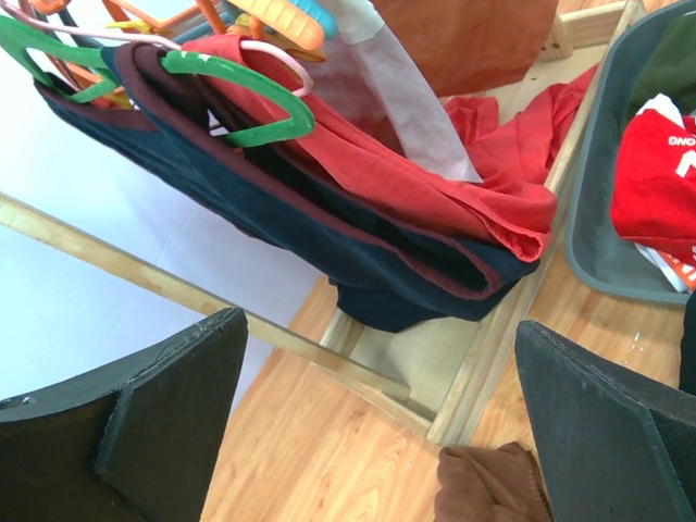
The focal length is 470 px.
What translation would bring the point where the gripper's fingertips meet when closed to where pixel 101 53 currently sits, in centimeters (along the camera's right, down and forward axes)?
(-14.2, -13.1, 11.2)

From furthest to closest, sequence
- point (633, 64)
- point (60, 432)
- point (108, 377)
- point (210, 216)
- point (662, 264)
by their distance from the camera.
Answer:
1. point (210, 216)
2. point (633, 64)
3. point (662, 264)
4. point (108, 377)
5. point (60, 432)

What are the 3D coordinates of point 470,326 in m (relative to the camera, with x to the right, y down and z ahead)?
(0.144, 0.077, 0.542)

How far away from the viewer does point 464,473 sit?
414 millimetres

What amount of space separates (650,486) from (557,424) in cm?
3.9

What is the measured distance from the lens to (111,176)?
0.607 meters

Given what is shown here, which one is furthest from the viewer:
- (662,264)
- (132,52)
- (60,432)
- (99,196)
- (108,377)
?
(99,196)

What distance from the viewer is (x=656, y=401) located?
0.077 metres

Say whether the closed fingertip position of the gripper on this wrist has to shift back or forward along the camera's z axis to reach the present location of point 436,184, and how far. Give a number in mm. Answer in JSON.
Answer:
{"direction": "forward", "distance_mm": 188}

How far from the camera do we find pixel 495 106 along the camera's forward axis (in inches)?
26.62

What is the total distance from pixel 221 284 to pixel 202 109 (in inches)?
18.59

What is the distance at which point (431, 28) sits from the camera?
48.3 cm

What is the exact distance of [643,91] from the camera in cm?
46.0

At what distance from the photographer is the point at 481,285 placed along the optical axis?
34.6 centimetres

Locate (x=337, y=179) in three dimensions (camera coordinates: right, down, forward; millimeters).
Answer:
(-6, -53, 309)

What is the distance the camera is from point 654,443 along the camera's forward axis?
69mm

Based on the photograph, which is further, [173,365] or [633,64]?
[633,64]

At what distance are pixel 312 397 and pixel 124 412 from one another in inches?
24.26

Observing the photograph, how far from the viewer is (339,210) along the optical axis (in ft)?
1.119

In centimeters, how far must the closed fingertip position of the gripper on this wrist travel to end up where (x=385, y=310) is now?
45.6

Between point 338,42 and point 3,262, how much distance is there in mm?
500

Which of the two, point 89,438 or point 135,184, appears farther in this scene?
point 135,184

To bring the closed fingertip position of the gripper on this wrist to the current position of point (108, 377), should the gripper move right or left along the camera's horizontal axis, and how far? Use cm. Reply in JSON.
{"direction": "left", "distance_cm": 5.6}

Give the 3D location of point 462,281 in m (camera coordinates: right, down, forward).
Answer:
(0.088, 0.015, 0.354)

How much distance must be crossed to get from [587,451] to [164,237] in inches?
25.46

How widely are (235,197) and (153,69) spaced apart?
0.329ft

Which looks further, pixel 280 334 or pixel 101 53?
pixel 280 334
